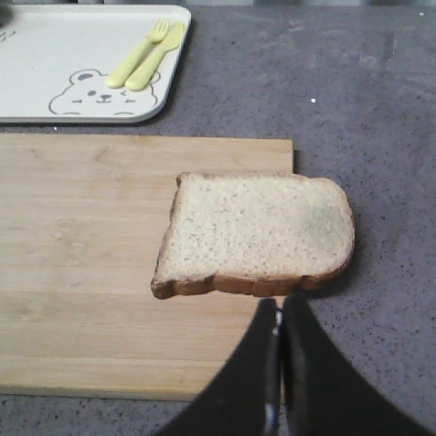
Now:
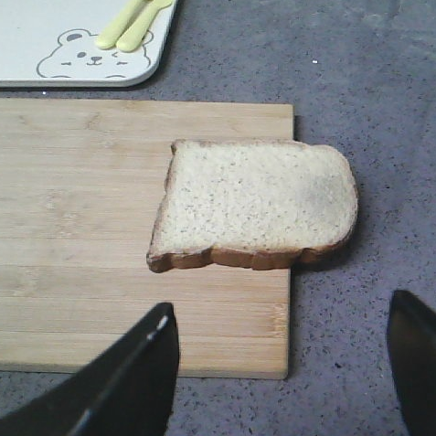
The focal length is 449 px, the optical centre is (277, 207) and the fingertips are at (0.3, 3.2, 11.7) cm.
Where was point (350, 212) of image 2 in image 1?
[347, 241]
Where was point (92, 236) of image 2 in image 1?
[99, 263]
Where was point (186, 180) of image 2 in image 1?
[190, 210]
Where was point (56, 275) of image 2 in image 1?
[63, 301]
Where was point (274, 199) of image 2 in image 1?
[274, 229]
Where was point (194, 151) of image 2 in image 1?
[198, 183]
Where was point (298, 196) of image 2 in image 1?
[297, 225]
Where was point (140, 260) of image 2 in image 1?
[145, 286]
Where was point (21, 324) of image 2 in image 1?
[28, 349]
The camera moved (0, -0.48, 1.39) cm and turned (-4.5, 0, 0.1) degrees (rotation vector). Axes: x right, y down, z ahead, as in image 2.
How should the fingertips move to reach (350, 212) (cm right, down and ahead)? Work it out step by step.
In image 1: (347, 241)
Lens distortion: small
Corrected for the turn = (347, 241) rotated by (4.5, 0, -0.1) degrees = (347, 206)
Parallax in y = 206 - 212 = -6 px, too small to triangulate
Estimated depth: about 30.6 cm
Right of the camera = (x - centre x) * depth / focal length = (350 - 277) * 30.6 / 449 = 5.0 cm
Down from the camera = (y - centre y) * depth / focal length = (212 - 207) * 30.6 / 449 = 0.3 cm
From the fingertips = (right, down, depth) - fingertips = (5.0, 0.3, 30.6) - (0.3, 3.2, 11.7) = (4.7, -2.9, 18.9) cm
Would the fingertips close on that exact spot? no
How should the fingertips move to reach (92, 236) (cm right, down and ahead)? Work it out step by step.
In image 1: (99, 263)
Lens distortion: small
Corrected for the turn = (99, 263) rotated by (4.5, 0, -0.1) degrees = (100, 228)
Parallax in x = 100 - 92 = 8 px, too small to triangulate
Estimated depth: about 31.6 cm
Right of the camera = (x - centre x) * depth / focal length = (92 - 277) * 31.6 / 449 = -13.0 cm
Down from the camera = (y - centre y) * depth / focal length = (236 - 207) * 31.6 / 449 = 2.0 cm
From the fingertips = (right, down, depth) - fingertips = (-13.0, 2.0, 31.6) - (0.3, 3.2, 11.7) = (-13.3, -1.2, 19.9) cm
Would the fingertips close on that exact spot? no
